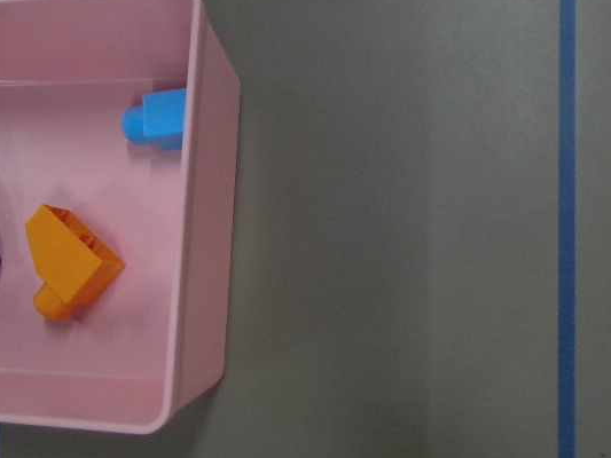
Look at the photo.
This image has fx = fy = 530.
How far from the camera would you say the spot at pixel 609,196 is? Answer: 33.2 centimetres.
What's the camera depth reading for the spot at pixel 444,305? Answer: 34.2 centimetres.
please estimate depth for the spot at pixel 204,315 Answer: 31.7 centimetres.
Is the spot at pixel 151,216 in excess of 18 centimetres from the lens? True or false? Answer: True.
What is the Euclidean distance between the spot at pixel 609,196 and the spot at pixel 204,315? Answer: 26.5 centimetres.
